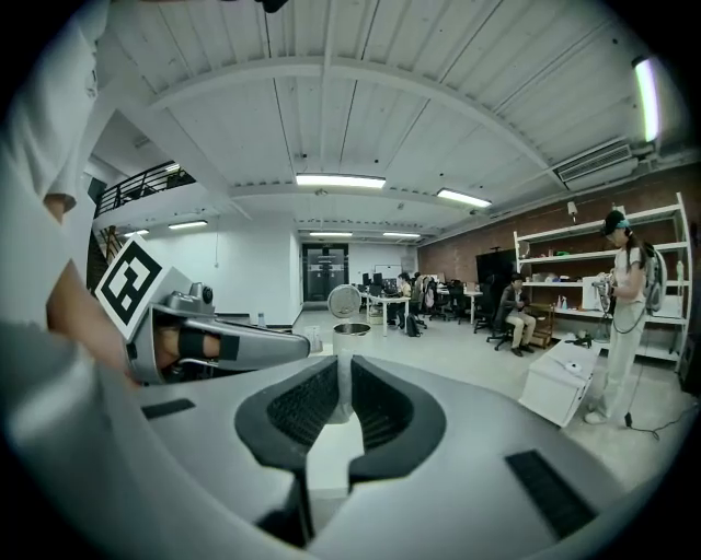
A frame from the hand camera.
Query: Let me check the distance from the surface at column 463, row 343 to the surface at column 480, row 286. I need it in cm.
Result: 183.3 centimetres
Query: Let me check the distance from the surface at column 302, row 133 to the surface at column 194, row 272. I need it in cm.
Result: 412.4 centimetres
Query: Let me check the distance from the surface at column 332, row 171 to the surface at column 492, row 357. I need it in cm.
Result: 369.8 centimetres
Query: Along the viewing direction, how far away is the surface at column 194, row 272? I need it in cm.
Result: 330.6 centimetres
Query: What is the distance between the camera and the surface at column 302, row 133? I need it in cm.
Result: 154.6 centimetres
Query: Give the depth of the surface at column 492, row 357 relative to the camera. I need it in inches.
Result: 70.9 inches
